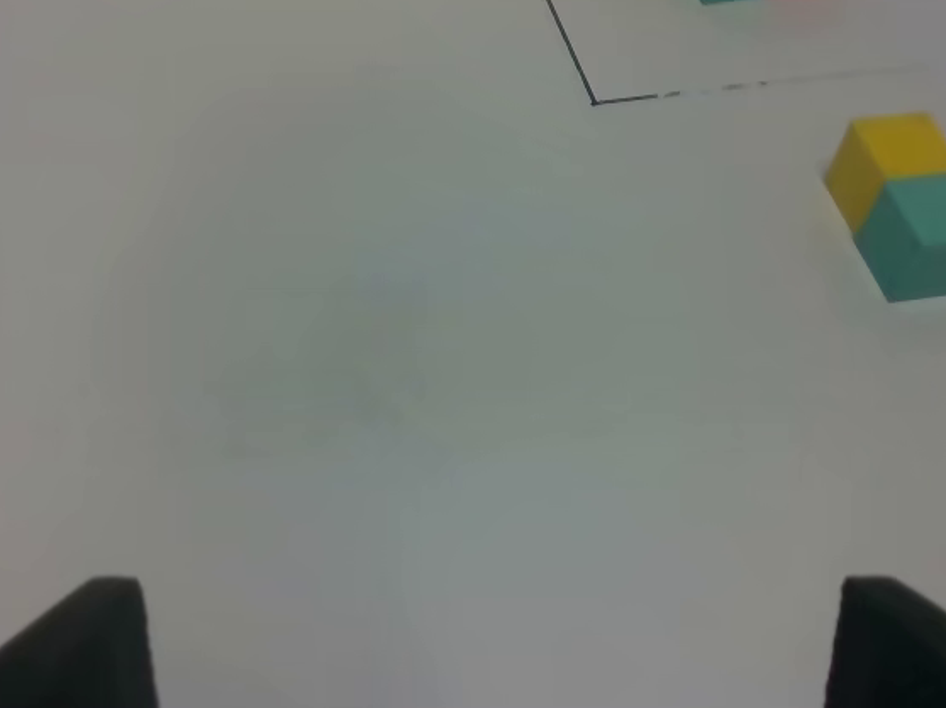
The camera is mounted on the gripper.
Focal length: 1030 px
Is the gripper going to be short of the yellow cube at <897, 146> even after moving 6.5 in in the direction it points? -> yes
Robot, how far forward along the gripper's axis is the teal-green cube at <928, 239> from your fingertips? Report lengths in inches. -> 12.6 in
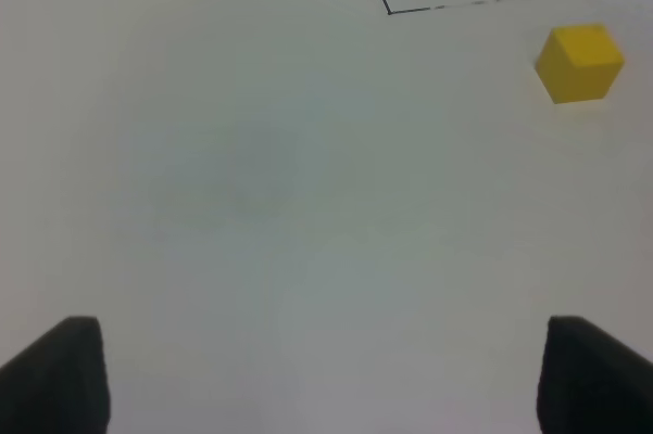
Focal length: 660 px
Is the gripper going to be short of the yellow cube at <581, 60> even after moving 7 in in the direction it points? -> yes
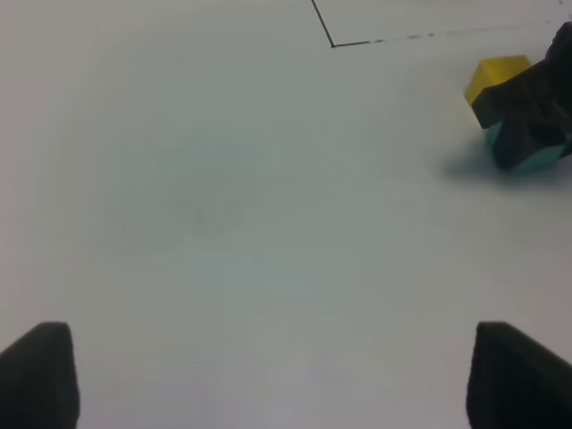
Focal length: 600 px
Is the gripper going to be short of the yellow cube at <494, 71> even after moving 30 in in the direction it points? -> no
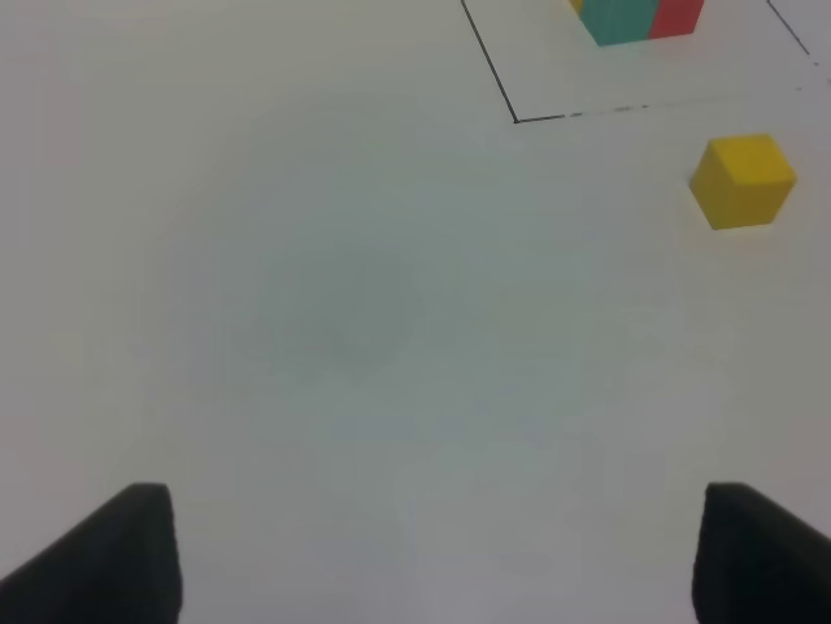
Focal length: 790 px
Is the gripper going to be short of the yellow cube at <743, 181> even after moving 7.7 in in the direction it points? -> yes
